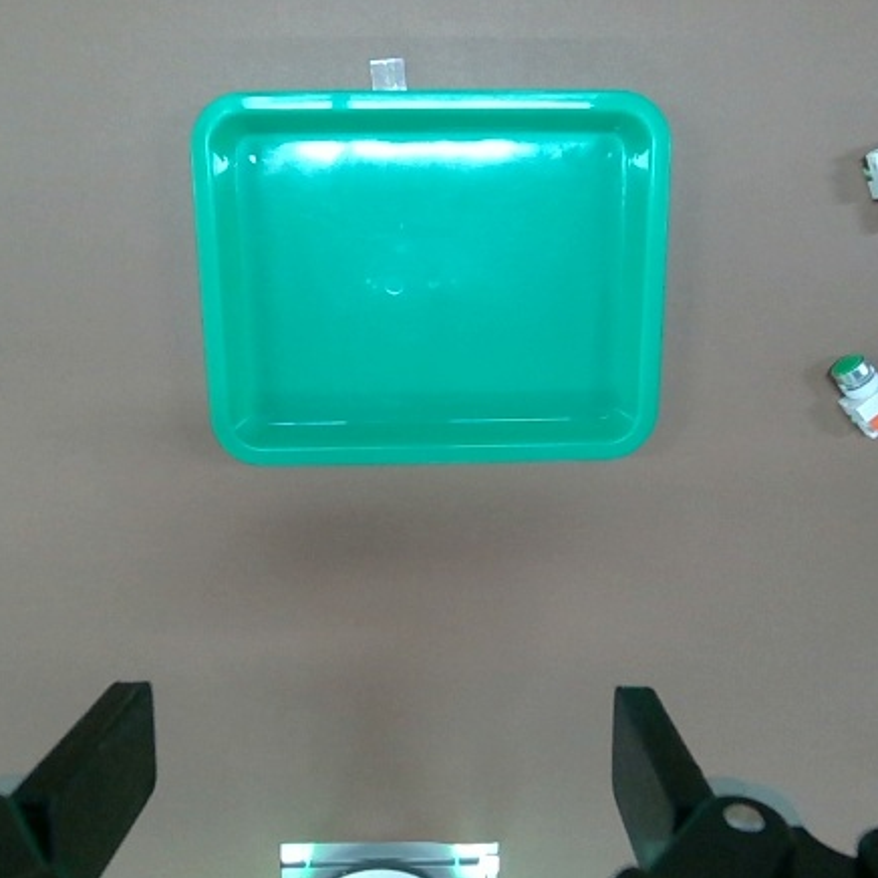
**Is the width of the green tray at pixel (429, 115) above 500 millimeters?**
no

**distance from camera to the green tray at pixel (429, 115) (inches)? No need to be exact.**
22 inches

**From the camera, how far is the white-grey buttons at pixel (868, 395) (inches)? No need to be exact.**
24 inches

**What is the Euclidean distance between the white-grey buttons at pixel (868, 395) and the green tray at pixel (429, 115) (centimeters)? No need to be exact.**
40 centimeters

